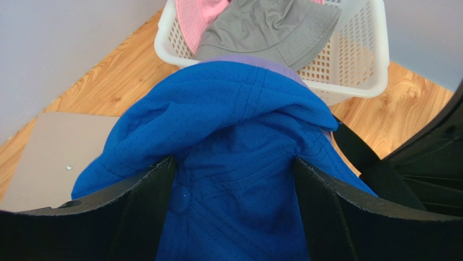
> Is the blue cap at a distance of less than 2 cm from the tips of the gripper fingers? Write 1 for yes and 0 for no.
0
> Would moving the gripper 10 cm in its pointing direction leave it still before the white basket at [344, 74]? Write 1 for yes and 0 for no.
1
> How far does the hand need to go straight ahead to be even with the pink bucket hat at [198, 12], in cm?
35.3 cm
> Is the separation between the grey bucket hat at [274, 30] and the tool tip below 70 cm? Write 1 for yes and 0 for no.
1
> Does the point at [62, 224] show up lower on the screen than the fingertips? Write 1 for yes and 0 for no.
1
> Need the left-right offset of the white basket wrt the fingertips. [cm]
20.0 cm to the right
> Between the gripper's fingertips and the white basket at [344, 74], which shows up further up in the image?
the white basket at [344, 74]
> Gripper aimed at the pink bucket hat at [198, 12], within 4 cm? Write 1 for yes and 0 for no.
0
